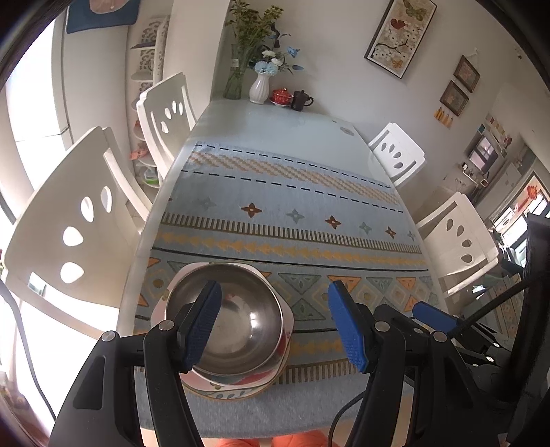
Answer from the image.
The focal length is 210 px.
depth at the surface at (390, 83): 85.0 cm.
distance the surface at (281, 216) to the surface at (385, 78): 107.9 cm.
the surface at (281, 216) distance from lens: 46.9 cm.
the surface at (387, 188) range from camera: 70.4 cm.
